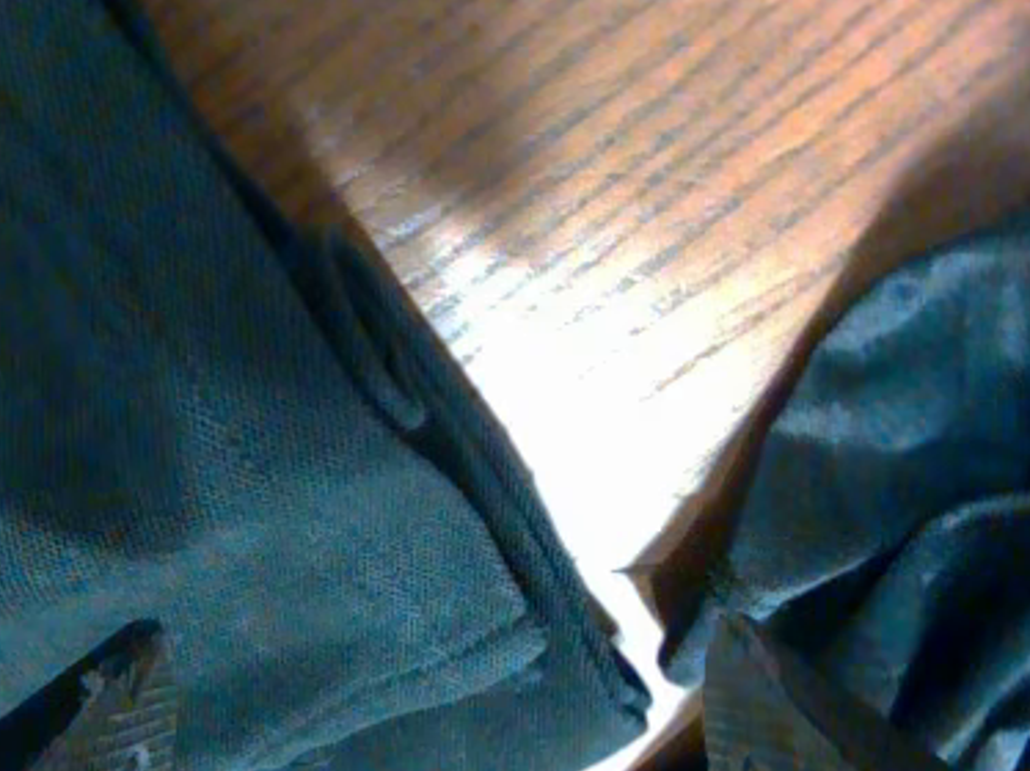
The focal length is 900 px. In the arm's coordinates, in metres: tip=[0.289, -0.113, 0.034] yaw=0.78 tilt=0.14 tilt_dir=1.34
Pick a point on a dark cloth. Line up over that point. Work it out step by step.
Dark cloth: pixel (4, 406)
Going straight down, the gripper lands at: (401, 512)
Error right in the image ≈ -0.053 m
Error up in the image ≈ 0.017 m
Image right, in the arm's axes = (cos(yaw), sin(yaw)) = (cos(0.78), sin(0.78)) = (0.711, 0.703)
Image up, in the arm's axes = (-sin(yaw), cos(yaw)) = (-0.703, 0.711)
Move = error right · image right + error up · image up = -0.053 · (0.711, 0.703) + 0.017 · (-0.703, 0.711) = (-0.050, -0.025) m
New position = tip + move = (0.289, -0.113) + (-0.050, -0.025) = (0.239, -0.138) m
Length of the move = √((-0.050)² + (-0.025)²) = 0.056 m
Lined up before moving (within 0.02 m)? 0.056 ≥ 0.02, so no
